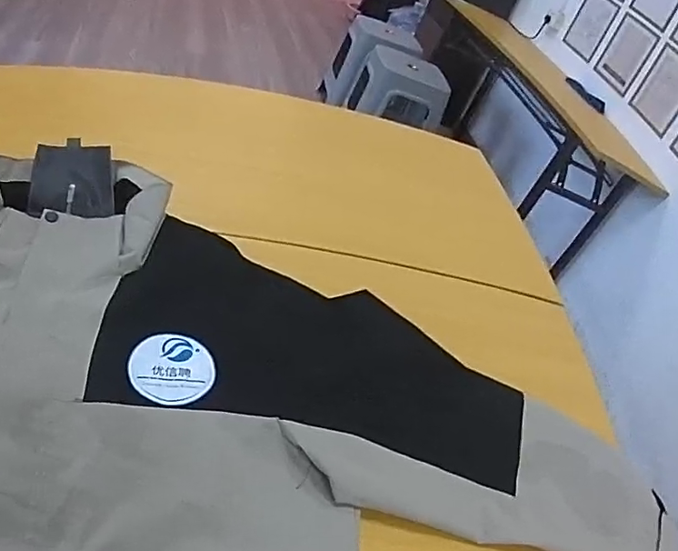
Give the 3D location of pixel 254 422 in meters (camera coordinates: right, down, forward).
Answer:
(-0.068, 0.120, 0.440)

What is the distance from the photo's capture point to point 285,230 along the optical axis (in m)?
0.643

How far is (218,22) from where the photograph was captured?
122.79 inches

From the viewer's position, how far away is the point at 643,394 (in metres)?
1.666

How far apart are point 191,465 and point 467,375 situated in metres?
0.313

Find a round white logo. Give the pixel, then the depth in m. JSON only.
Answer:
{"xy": [172, 370], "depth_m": 0.445}

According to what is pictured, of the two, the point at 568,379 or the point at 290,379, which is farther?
the point at 568,379

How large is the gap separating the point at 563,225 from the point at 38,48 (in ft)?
8.251

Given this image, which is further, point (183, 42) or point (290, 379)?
point (183, 42)

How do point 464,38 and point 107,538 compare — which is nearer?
point 107,538

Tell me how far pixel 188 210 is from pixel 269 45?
2774mm

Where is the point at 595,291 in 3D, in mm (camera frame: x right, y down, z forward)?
(990, 8, 1976)

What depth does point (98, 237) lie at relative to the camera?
50.7cm

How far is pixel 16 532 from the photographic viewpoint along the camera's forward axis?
0.986 ft

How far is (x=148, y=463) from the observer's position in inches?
14.90

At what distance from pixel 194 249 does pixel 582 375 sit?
1.696ft

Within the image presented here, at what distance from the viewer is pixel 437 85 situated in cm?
215.6

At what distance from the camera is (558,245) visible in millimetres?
2207
